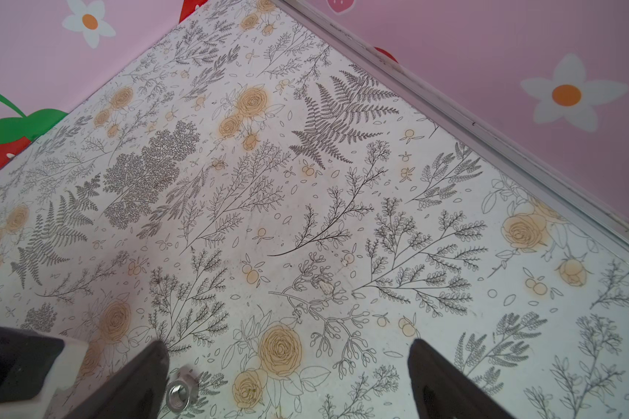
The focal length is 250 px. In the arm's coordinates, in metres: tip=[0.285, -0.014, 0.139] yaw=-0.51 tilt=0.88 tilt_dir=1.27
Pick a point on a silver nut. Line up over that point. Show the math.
Silver nut: at (179, 393)
Where the gripper would land: (325, 339)
Gap right in the image ≈ -0.132 m
Gap up in the image ≈ -0.043 m
Image right, in the arm's axes = (cos(yaw), sin(yaw)) = (cos(-0.51), sin(-0.51)) = (0.873, -0.488)
Image up, in the arm's axes = (-sin(yaw), cos(yaw)) = (0.488, 0.873)
Move = gap right × image right + gap up × image up = -0.132 × (0.873, -0.488) + (-0.043) × (0.488, 0.873) = (-0.136, 0.027) m
Target = tip + move = (0.285, -0.014) + (-0.136, 0.027) = (0.149, 0.013) m
Length of the move = √((-0.136)² + 0.027²) = 0.139 m
Already lined up (within 0.02 m)? 0.139 ≥ 0.02, so no
